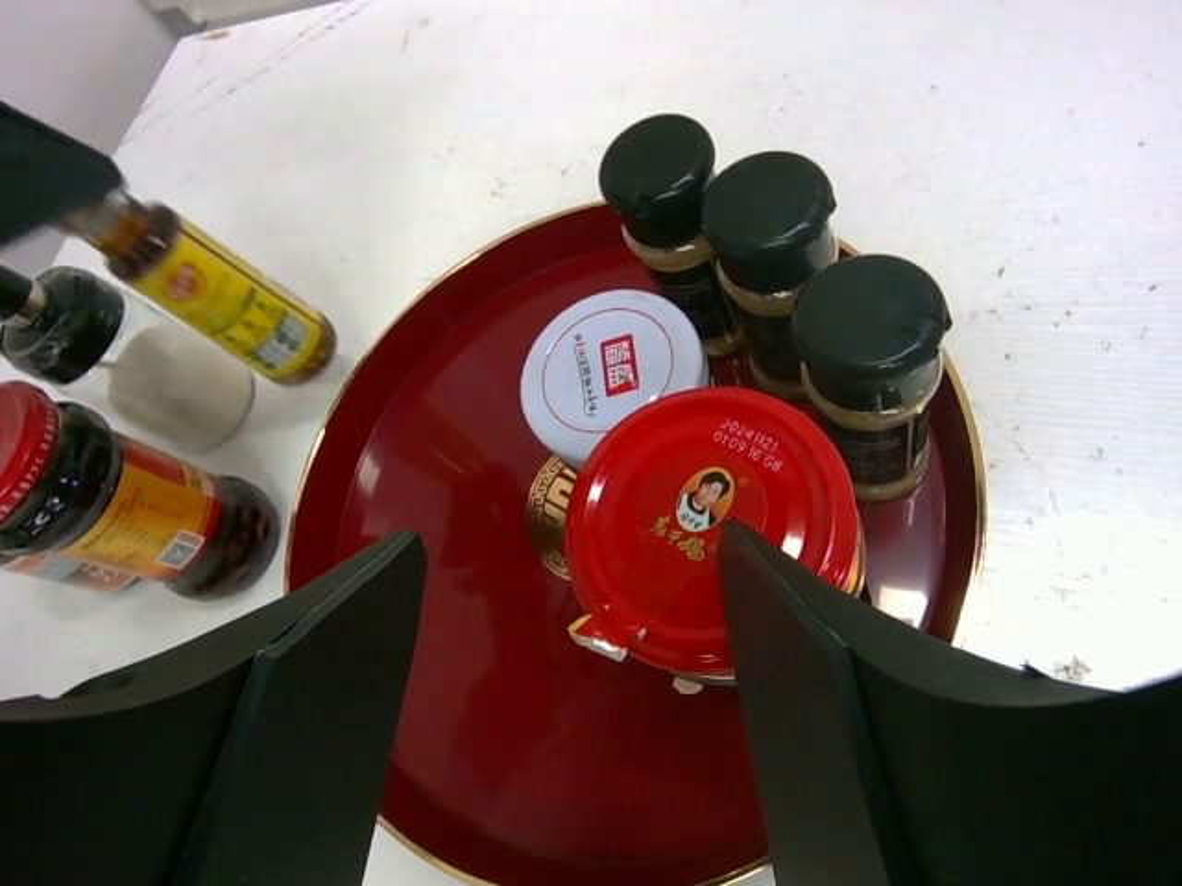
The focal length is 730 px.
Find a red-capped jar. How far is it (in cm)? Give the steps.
Location: (699, 460)
Edges: (565, 541), (859, 528)
Apparent span = √((859 - 565)² + (541 - 528)²) = 294 px
True span ≈ 6.4 cm
Distance from the camera = focal length · true span / apparent span = 730 · 6.4 / 294 = 15.9 cm
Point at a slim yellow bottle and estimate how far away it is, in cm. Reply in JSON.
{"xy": [157, 253], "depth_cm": 29.4}
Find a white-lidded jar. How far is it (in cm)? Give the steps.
Location: (621, 349)
Edges: (526, 418), (684, 316)
Apparent span = √((684 - 526)² + (418 - 316)²) = 188 px
True span ≈ 6.0 cm
Distance from the camera = focal length · true span / apparent span = 730 · 6.0 / 188 = 23.3 cm
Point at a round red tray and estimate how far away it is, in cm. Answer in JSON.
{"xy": [551, 765], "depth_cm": 28.6}
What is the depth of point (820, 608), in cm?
9.7
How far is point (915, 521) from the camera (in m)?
0.27
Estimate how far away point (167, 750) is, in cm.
6.2
